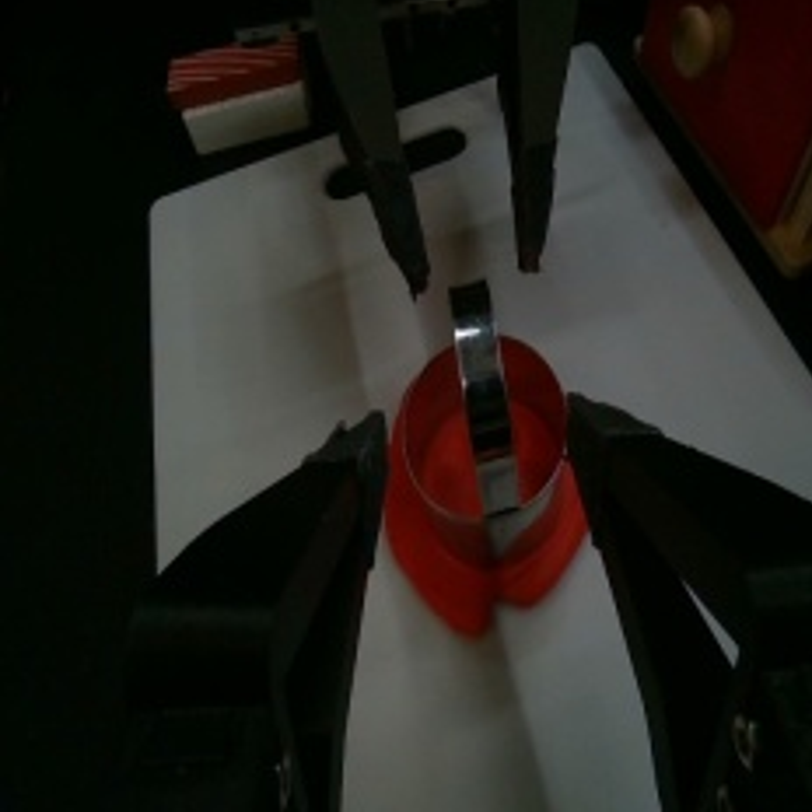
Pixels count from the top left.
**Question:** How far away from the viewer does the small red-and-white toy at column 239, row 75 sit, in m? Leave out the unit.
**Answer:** 0.296

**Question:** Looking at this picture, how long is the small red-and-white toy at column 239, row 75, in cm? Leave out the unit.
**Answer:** 6.9

